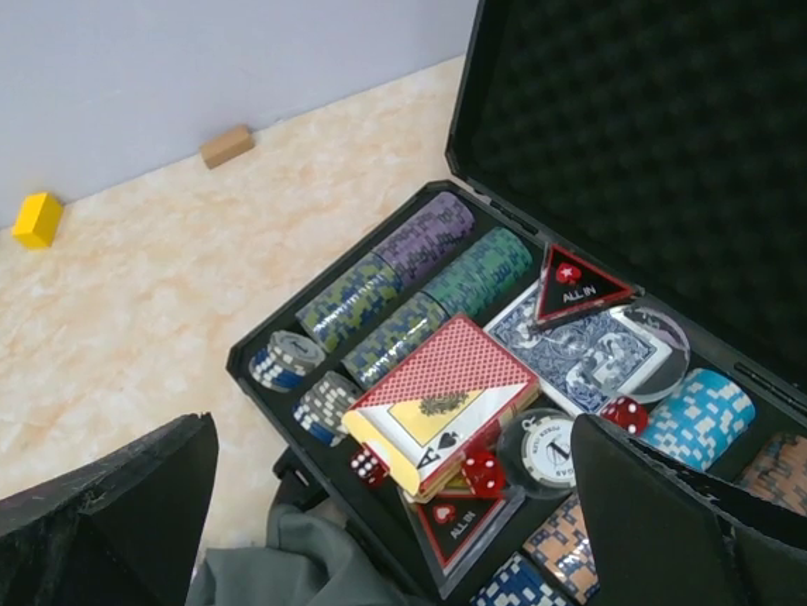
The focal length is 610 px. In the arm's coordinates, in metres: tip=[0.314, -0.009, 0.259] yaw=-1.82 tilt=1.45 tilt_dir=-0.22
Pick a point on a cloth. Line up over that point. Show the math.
Cloth: pixel (278, 591)
Spot straight below the gripper: (483, 581)
Gap right in the image ~ -0.116 m
Gap up in the image ~ 0.003 m
Image right, in the arm's axes = (cos(yaw), sin(yaw)) = (cos(-1.82), sin(-1.82)) = (-0.247, -0.969)
Image up, in the arm's axes = (-sin(yaw), cos(yaw)) = (0.969, -0.247)
Move = gap right * image right + gap up * image up = -0.116 * (-0.247, -0.969) + 0.003 * (0.969, -0.247) = (0.032, 0.112) m
Target = tip + move = (0.314, -0.009) + (0.032, 0.112) = (0.346, 0.103) m
Distance to move = sqrt(0.032**2 + 0.112**2) = 0.116 m
Lined up before moving (within 0.02 m)? 0.116 >= 0.02, so no
